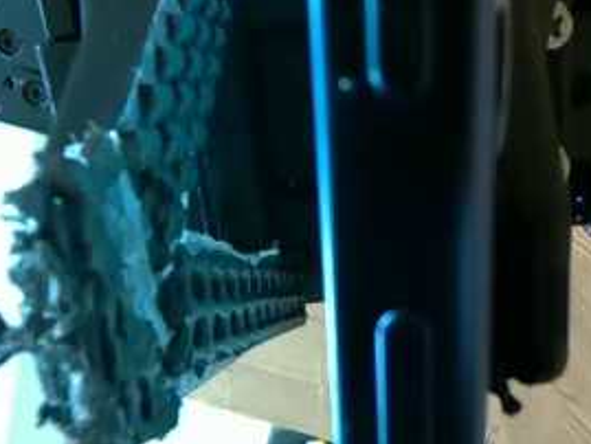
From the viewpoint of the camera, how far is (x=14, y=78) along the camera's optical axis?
0.197m

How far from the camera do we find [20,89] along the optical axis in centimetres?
19.5

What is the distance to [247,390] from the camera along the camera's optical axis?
0.993 metres

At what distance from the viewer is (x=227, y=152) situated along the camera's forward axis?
106 mm

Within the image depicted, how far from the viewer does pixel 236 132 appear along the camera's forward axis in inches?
4.15

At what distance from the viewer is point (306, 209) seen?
11.5 centimetres

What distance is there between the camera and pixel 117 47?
72 mm

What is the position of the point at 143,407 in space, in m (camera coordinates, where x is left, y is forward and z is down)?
(0.010, 0.051, 0.013)

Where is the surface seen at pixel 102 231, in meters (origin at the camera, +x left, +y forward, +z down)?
(0.012, 0.050, 0.001)

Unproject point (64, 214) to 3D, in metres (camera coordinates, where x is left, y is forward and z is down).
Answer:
(0.014, 0.049, 0.000)

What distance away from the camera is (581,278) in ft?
2.481

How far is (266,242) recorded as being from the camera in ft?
0.375
